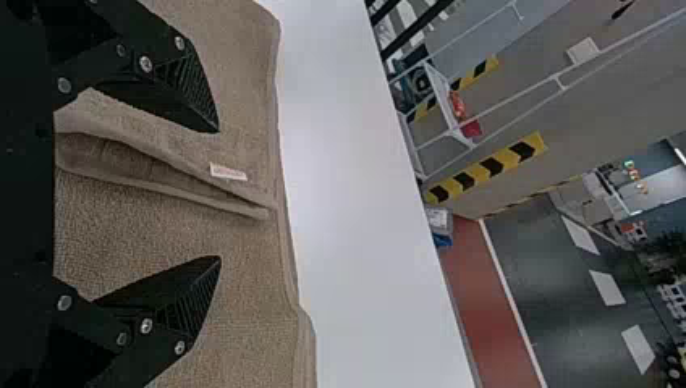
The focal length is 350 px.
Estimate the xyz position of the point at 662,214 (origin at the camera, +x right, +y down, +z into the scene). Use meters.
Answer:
(9.561, 0.662, 10.591)

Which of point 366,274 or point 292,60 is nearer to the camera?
point 366,274

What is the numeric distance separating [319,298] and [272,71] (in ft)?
0.77

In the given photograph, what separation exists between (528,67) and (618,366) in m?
4.27

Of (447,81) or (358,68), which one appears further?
(447,81)

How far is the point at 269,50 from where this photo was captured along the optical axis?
379 mm

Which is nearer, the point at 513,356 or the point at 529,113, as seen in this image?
the point at 529,113

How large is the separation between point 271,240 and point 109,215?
0.360 ft

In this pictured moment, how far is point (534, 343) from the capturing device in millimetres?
2707

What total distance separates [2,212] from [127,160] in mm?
138

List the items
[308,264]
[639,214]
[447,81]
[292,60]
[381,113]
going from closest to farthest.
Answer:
[308,264] → [292,60] → [381,113] → [447,81] → [639,214]

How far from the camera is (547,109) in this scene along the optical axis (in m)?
1.91

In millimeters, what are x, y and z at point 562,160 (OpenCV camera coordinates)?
(1336, -198, 2178)

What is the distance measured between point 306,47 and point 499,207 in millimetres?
2602

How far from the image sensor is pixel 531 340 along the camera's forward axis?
268.8 cm

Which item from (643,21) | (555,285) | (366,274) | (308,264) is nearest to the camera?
(308,264)

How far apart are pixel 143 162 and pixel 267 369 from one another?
0.16 m

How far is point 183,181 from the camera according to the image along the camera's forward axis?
0.802ft

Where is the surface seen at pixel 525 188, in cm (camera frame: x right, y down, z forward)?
(125.0, -2.9, 247.4)

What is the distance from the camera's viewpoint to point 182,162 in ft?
0.79

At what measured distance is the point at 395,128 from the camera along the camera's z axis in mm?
564

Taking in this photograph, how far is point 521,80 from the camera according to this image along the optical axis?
208.2 centimetres

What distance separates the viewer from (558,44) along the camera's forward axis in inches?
77.34
